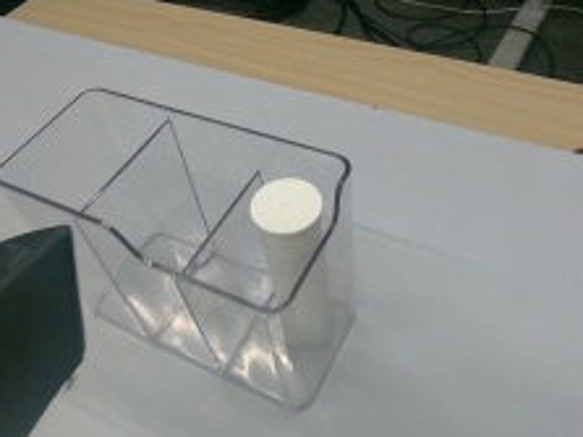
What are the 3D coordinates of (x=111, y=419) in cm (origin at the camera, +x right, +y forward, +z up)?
(-8.0, 25.4, -8.9)

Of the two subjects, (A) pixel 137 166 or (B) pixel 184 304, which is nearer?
(B) pixel 184 304

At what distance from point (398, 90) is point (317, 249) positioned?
10.12 inches

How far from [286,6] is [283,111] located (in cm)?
131.2

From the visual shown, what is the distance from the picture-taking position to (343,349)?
26.4 centimetres

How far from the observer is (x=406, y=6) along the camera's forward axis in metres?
1.594

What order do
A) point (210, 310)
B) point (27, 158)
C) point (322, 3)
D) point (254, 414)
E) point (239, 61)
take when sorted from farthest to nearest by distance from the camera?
point (322, 3), point (239, 61), point (254, 414), point (27, 158), point (210, 310)

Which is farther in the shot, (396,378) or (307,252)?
(396,378)

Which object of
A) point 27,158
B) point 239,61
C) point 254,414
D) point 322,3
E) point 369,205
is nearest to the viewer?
point 27,158

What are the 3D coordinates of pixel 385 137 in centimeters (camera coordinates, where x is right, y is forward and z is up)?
(5.9, 35.6, 5.1)

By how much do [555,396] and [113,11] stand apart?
48.8 centimetres

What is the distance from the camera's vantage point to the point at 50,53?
18.20 inches

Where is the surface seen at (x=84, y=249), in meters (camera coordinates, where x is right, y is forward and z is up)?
(-0.078, 0.216, -0.012)

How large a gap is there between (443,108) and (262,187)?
229 millimetres

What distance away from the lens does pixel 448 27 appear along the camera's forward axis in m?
1.510

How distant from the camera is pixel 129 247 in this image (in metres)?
0.196

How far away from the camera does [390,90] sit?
42.0 cm

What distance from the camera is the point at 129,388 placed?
263mm

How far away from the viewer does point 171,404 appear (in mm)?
256

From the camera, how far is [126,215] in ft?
0.785

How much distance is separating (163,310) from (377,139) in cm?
18.8

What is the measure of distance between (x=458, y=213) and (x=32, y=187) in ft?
0.695

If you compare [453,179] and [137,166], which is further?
[453,179]
